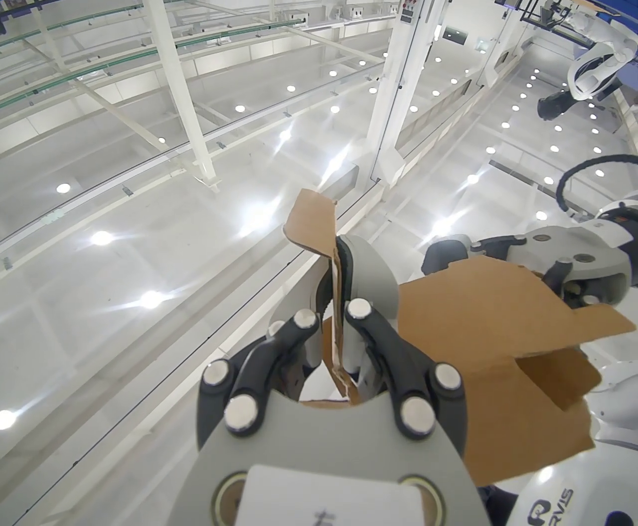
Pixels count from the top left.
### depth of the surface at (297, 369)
approximately 0.084 meters

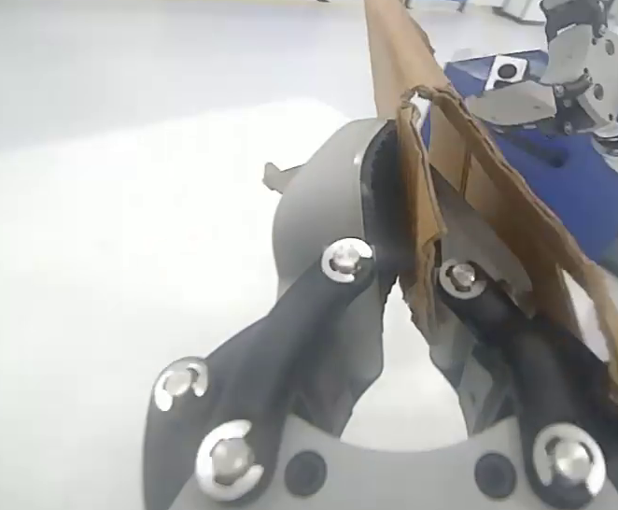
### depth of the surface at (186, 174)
approximately 0.586 meters

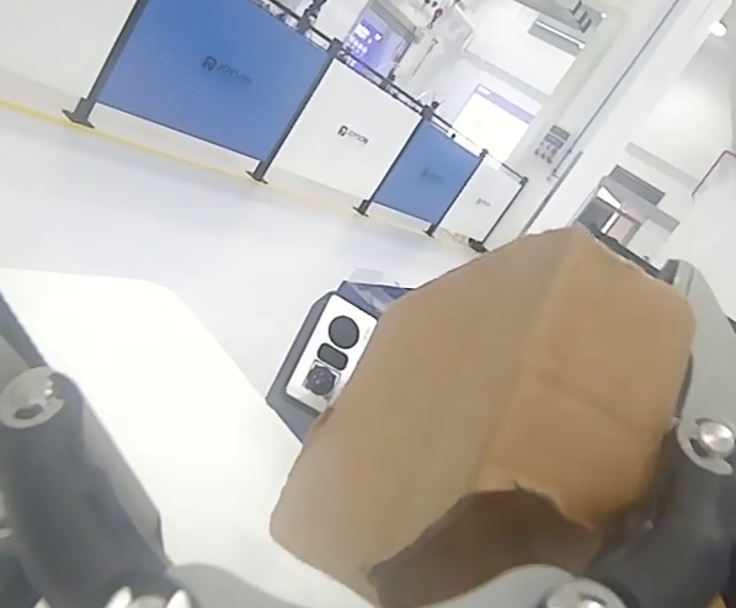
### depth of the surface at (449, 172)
approximately 5.801 meters

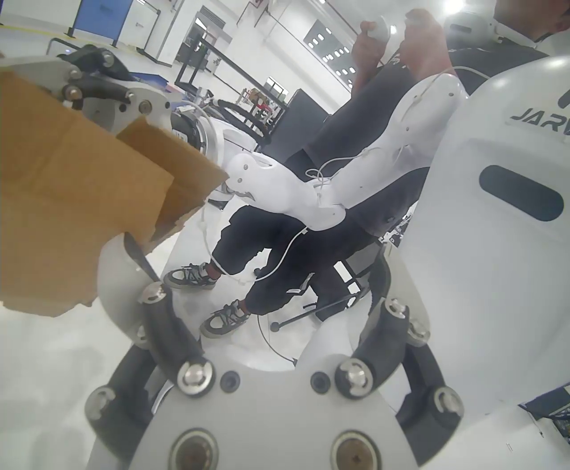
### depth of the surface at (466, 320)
approximately 0.207 meters

